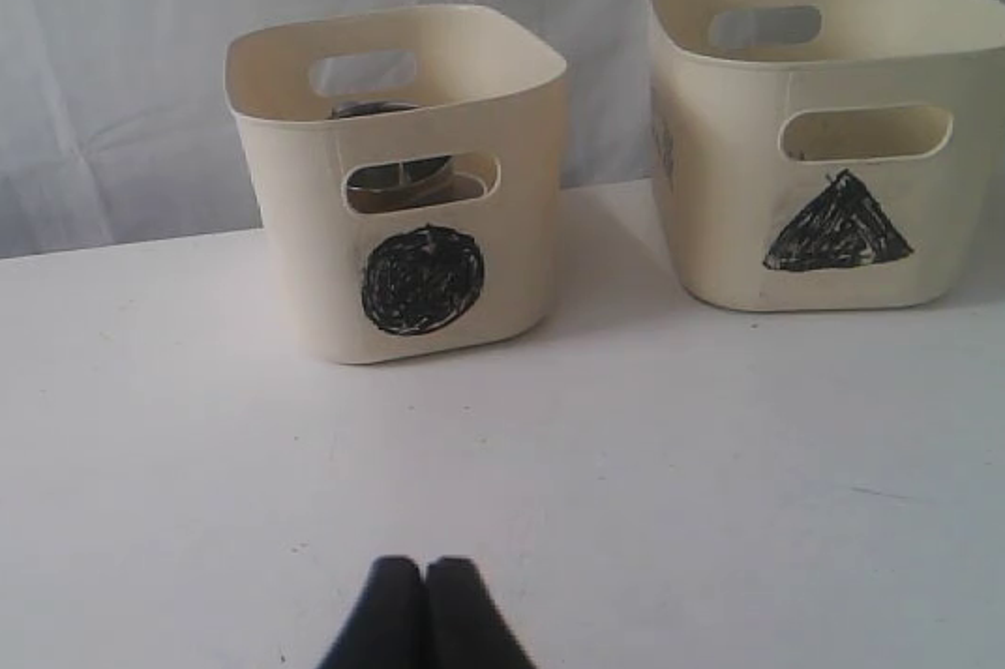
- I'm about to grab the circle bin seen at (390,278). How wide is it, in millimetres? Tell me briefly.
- 156 millimetres, roughly.
